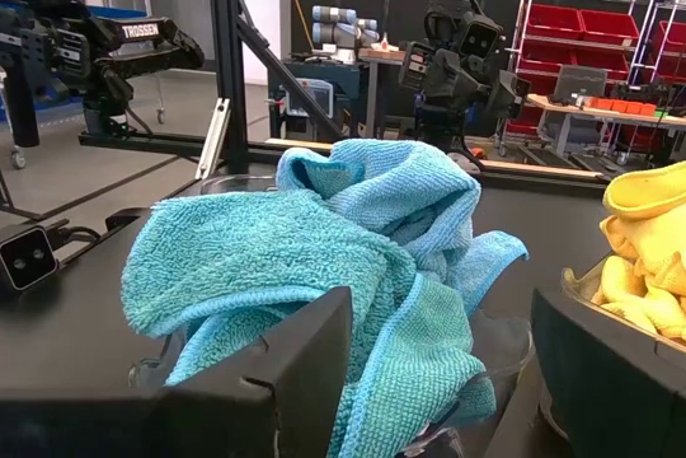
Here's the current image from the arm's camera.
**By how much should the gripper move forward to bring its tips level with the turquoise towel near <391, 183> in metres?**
Approximately 0.119 meters

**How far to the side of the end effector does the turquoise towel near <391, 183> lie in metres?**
0.018 meters left

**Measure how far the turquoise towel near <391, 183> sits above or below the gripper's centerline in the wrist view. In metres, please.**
0.003 meters up

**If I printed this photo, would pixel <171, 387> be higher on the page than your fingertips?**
No

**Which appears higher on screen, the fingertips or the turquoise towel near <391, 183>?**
The turquoise towel near <391, 183>

